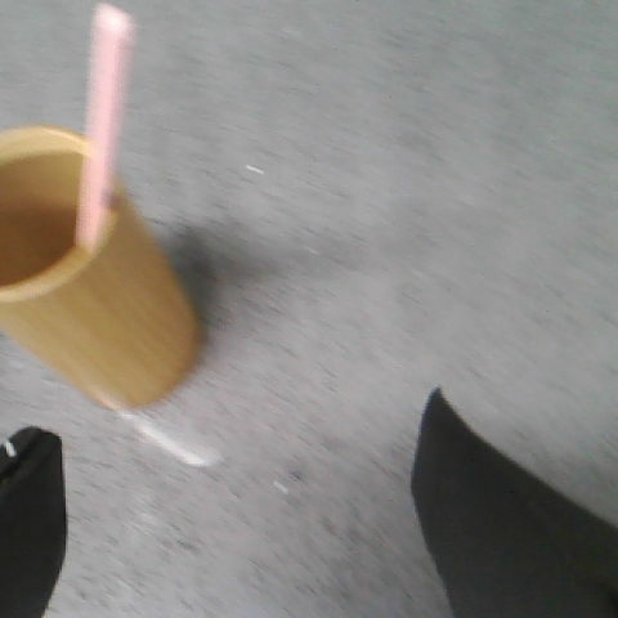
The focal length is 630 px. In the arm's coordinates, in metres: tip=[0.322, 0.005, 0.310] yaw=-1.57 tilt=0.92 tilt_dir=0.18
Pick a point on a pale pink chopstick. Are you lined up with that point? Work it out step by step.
Pale pink chopstick: at (103, 124)
Where the gripper would land if it went straight down: (346, 589)
Offset right in the picture ≈ -0.047 m
Offset up in the picture ≈ 0.121 m
Picture right, in the arm's axes = (cos(yaw), sin(yaw)) = (cos(-1.57), sin(-1.57)) = (0.001, -1.000)
Picture up, in the arm's axes = (-sin(yaw), cos(yaw)) = (1.000, 0.001)
Move = offset right * picture right + offset up * picture up = -0.047 * (0.001, -1.000) + 0.121 * (1.000, 0.001) = (0.121, 0.047) m
New position = tip + move = (0.322, 0.005) + (0.121, 0.047) = (0.443, 0.052) m
Distance to move = sqrt(0.121^2 + 0.047^2) = 0.130 m
Lined up (within 0.02 m)? 0.130 >= 0.02, so no
